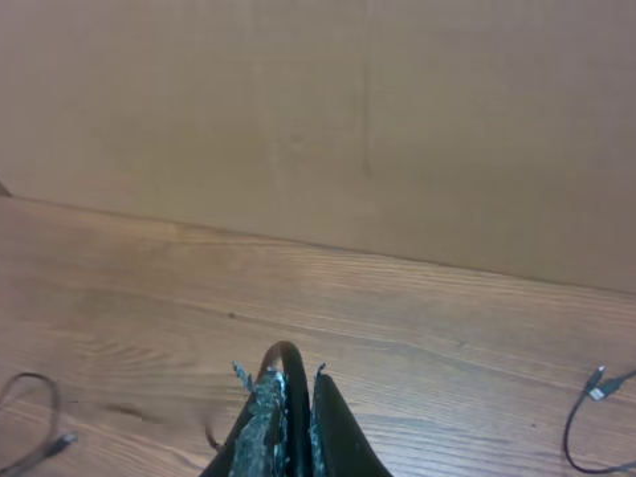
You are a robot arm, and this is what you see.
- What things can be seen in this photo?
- A wooden surface, a plain board behind it, cables at the left and right, and a dark gripper with shiny torn wrapping at the bottom.
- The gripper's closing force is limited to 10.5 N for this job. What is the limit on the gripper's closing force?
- 10.5 N
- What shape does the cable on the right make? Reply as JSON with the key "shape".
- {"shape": "curved"}
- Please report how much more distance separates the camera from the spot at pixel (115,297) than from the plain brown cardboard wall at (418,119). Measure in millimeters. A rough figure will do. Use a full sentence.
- The difference in camera distance, the spot at pixel (115,297) minus the plain brown cardboard wall at (418,119), is 225 millimeters.
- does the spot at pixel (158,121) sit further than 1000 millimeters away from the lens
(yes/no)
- no
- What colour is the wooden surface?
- Brown
